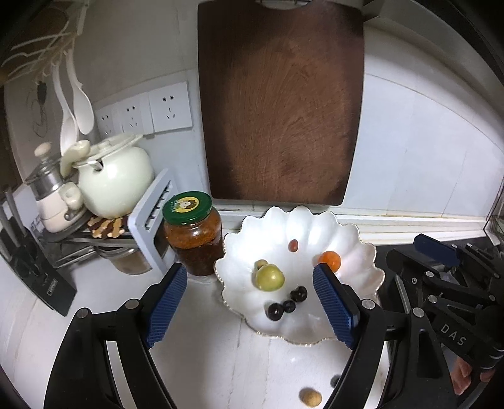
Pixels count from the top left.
Operator: If the cream teapot at (x=113, y=176) is struck on the side facing toward the green-lidded jar at (x=192, y=232), which way does it get knocked from the camera's view, left or right?
Robot: left
Operator: If the green-lidded jar at (x=192, y=232) were stacked directly on top of the cream teapot at (x=113, y=176), which way would the green-lidded jar at (x=192, y=232) have to shift sideways in the image: right or left?
Robot: left
